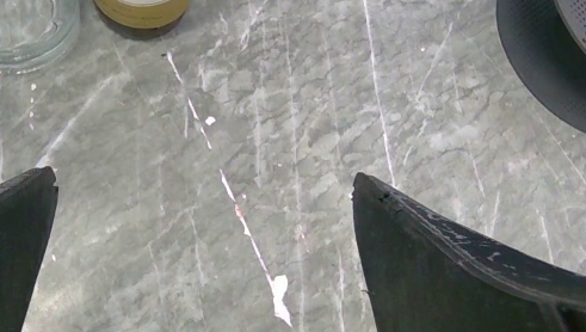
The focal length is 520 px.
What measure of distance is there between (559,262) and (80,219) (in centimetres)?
36.5

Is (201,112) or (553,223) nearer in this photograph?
(201,112)

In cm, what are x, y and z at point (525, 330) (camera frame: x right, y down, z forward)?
(2.9, 2.1, 7.1)

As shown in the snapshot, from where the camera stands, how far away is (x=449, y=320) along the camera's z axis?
0.306 feet

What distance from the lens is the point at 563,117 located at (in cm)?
48.3

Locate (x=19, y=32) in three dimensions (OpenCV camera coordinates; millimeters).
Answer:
(-192, -93, 335)

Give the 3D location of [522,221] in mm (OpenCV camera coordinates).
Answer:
(179, 43, 438)

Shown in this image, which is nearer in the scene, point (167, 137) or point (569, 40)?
point (167, 137)

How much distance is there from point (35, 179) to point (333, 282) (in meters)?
0.274

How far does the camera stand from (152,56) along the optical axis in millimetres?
374

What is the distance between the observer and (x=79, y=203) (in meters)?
0.329

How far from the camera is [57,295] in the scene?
1.021ft

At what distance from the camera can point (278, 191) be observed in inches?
14.88

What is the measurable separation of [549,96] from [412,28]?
137mm

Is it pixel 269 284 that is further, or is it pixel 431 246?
pixel 269 284

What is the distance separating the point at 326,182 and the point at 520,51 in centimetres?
23.5

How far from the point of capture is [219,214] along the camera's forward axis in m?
0.359

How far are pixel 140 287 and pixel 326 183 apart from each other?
15.2 centimetres

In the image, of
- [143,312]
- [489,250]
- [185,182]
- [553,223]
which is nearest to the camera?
[489,250]

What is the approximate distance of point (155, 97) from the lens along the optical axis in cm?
36.7

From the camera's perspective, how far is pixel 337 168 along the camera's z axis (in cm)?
39.8

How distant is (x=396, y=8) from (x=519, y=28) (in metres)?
0.122

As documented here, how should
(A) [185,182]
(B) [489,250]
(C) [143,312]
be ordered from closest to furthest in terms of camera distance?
(B) [489,250], (C) [143,312], (A) [185,182]
